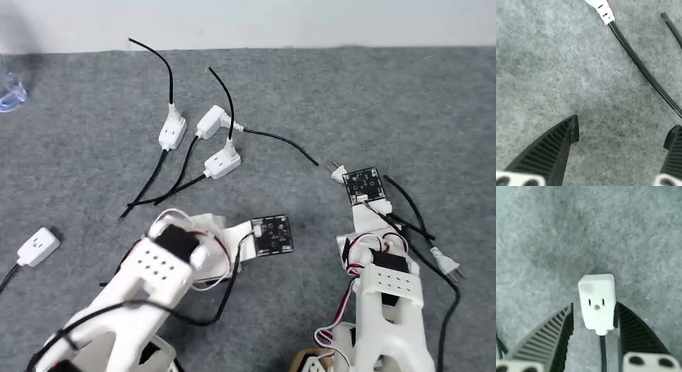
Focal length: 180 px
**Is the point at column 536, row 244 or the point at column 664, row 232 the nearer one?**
The point at column 664, row 232

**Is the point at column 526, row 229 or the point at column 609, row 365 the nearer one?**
The point at column 526, row 229

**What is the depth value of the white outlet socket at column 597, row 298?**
About 16.5 cm

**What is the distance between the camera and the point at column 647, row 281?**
About 16.6 cm

